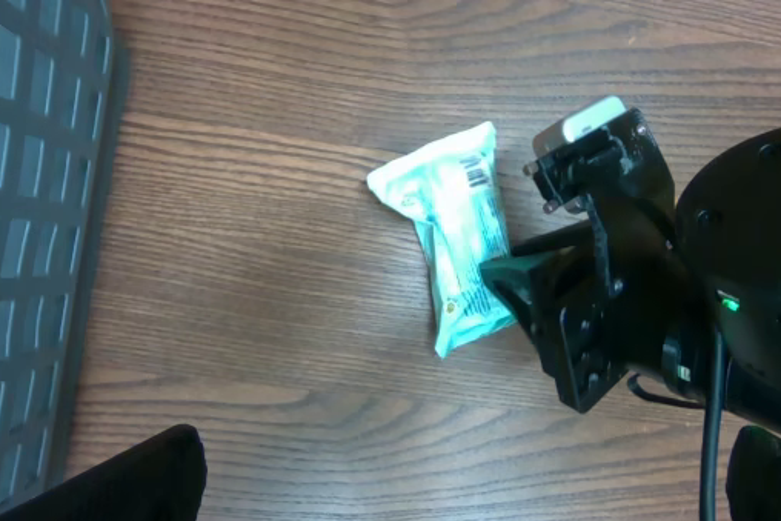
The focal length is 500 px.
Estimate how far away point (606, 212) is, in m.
0.204
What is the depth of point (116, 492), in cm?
7.1
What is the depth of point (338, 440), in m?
0.329
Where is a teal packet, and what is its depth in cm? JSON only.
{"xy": [434, 185], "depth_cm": 30.7}
